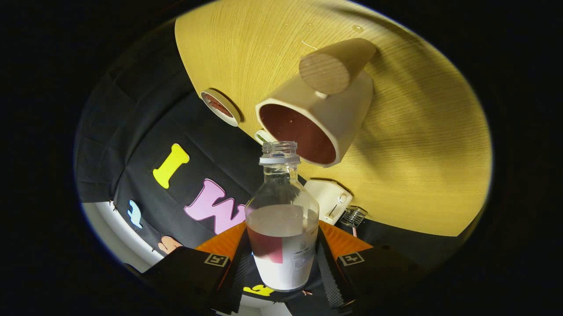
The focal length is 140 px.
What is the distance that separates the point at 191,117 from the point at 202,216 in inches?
25.97

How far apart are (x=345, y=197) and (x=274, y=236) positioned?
41.4 centimetres

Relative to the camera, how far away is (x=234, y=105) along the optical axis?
0.459m

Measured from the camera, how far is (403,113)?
0.457 feet

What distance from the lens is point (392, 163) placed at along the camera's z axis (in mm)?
241

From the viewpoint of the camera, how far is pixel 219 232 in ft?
2.160

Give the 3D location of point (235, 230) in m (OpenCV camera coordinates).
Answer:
(-0.048, 0.072, 0.115)

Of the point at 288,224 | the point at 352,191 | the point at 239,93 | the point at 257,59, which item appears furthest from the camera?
the point at 352,191

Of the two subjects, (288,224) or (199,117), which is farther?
(199,117)

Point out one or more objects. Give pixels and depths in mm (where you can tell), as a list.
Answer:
- wooden table (422, 145)
- small round coaster (221, 107)
- bottle (282, 220): 94 mm
- cup (323, 116)

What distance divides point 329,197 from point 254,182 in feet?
1.380

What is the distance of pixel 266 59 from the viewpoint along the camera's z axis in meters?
0.191

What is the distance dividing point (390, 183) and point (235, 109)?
561 mm

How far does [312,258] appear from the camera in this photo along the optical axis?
10.7 centimetres

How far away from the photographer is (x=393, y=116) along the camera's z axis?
0.156m

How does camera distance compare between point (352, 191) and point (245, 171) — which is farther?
point (245, 171)

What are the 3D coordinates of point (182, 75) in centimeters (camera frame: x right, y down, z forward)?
(-64.1, -63.0, 53.8)

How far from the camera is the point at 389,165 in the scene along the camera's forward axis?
0.251m
